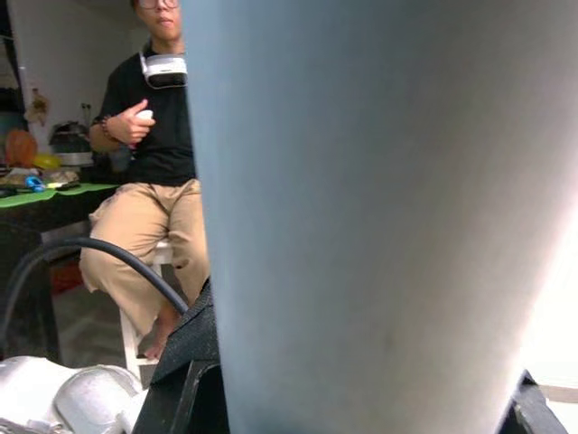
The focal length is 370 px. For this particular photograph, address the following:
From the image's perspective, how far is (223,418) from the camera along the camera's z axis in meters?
0.066

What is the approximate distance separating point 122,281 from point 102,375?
91.3 cm

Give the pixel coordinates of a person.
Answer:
(153, 136)

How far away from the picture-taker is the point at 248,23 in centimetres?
4.4

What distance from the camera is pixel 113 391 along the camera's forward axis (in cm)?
26.6

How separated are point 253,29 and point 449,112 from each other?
0.026 m

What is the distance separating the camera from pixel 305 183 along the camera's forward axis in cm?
4.8

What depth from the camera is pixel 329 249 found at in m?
0.049

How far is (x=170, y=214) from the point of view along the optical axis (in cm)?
125.4

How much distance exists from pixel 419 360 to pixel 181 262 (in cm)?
110.6

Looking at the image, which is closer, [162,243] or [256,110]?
[256,110]

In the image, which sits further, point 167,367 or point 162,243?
point 162,243

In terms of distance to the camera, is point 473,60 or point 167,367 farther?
point 167,367

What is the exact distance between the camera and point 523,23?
1.60 inches

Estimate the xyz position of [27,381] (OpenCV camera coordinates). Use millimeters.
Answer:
(-202, 129, 276)

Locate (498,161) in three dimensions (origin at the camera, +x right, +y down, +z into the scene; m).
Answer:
(0.025, -0.006, 0.045)

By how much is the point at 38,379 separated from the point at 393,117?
344 mm

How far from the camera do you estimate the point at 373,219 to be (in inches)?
1.86
